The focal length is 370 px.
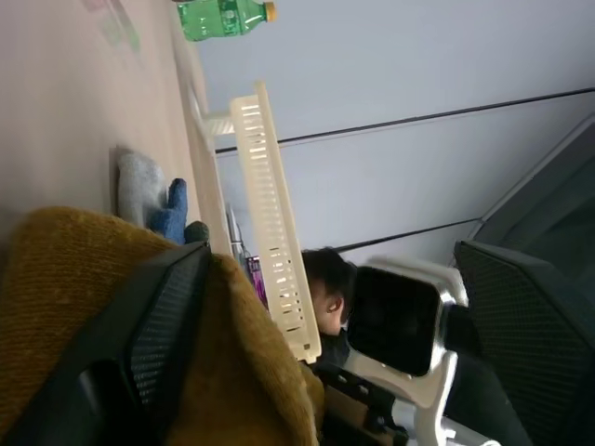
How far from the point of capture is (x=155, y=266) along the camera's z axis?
7.8cm

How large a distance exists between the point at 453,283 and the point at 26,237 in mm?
147

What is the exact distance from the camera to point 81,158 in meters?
0.144

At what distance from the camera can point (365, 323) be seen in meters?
0.167

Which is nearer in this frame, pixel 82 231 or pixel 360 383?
pixel 82 231

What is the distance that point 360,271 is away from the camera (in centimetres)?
17.1

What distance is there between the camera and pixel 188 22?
21.70 inches

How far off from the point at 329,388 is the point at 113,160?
5.78 inches

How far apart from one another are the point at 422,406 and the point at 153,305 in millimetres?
132

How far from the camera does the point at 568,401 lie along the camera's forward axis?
0.060m

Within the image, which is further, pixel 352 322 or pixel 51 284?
pixel 352 322

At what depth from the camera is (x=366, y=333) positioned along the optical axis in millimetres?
166

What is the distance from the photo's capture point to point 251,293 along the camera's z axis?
0.321 ft

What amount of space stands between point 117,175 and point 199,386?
0.127m

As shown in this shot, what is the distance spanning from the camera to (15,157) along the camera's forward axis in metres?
0.104

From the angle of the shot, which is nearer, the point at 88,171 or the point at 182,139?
the point at 88,171

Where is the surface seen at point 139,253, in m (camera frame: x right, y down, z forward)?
(-0.039, 0.007, 0.090)

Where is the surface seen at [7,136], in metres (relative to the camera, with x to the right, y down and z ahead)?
(-0.083, -0.026, 0.102)

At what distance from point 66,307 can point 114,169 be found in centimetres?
11.4

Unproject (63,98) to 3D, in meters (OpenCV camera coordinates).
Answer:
(-0.093, -0.051, 0.142)

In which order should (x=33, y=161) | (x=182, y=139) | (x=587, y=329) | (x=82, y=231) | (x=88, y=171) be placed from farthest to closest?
(x=182, y=139), (x=88, y=171), (x=33, y=161), (x=82, y=231), (x=587, y=329)

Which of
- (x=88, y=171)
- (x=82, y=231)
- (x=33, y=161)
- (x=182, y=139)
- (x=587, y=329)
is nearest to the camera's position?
(x=587, y=329)

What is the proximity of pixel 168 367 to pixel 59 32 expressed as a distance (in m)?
0.152
